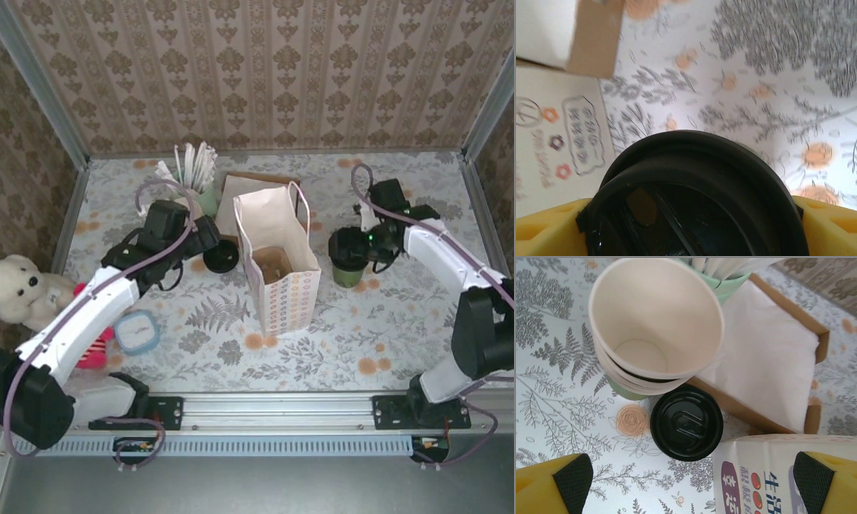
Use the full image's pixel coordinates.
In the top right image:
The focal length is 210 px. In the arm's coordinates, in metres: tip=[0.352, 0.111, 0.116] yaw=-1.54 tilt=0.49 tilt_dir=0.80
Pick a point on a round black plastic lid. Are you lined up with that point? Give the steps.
Round black plastic lid: pixel (697, 186)
Where the gripper would land: (690, 207)
Gap right in the image ≈ 0.011 m
Gap up in the image ≈ 0.019 m
Image right, in the arm's axes = (cos(yaw), sin(yaw)) = (cos(-1.54), sin(-1.54)) = (0.031, -1.000)
Image up, in the arm's axes = (-sin(yaw), cos(yaw)) = (1.000, 0.031)
Move = gap right · image right + gap up · image up = 0.011 · (0.031, -1.000) + 0.019 · (1.000, 0.031) = (0.019, -0.010) m
Goal = tip + move = (0.352, 0.111) + (0.019, -0.010) = (0.371, 0.101) m
Length of the move = √(0.019² + (-0.010)²) = 0.021 m
Lined up (within 0.02 m)? 0.021 ≥ 0.02, so no
